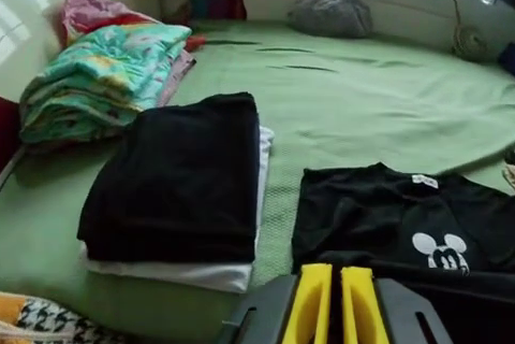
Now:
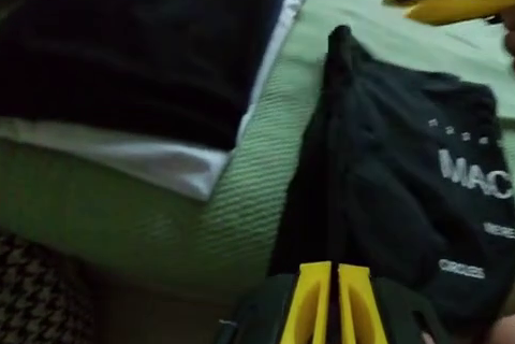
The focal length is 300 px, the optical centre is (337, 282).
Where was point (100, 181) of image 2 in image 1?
[181, 292]
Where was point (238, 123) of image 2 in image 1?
[253, 244]
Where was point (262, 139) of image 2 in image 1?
[268, 249]
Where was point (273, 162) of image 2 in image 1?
[277, 264]
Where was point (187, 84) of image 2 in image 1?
[219, 231]
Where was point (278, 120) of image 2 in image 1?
[275, 235]
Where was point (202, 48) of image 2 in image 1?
[221, 206]
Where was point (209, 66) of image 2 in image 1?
[228, 216]
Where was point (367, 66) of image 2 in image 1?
[323, 179]
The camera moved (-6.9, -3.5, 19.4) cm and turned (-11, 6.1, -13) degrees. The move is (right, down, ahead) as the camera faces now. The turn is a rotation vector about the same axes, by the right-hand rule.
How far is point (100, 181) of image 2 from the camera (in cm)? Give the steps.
Same point in image 1: (181, 292)
Lens distortion: too large to triangulate
Depth by eye ≈ 21.6 cm
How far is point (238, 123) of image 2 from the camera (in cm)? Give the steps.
Same point in image 1: (253, 244)
Lens distortion: too large to triangulate
Depth by eye ≈ 25.4 cm
